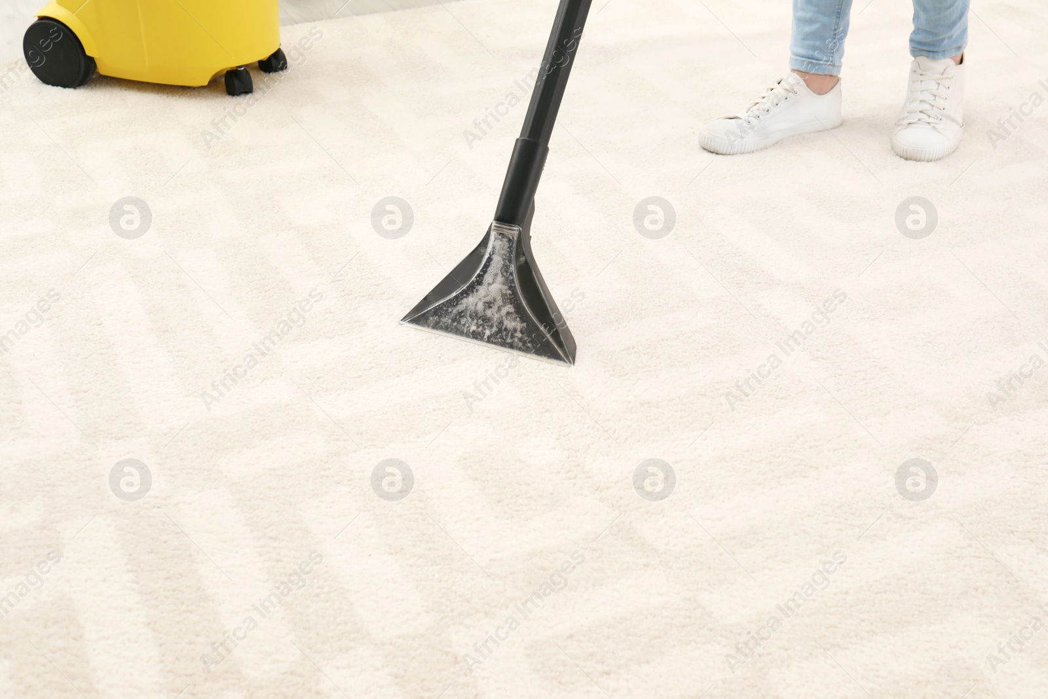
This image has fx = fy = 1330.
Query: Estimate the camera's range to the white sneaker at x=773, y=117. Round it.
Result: 2.2 m.
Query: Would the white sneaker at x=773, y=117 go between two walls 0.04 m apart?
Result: No.
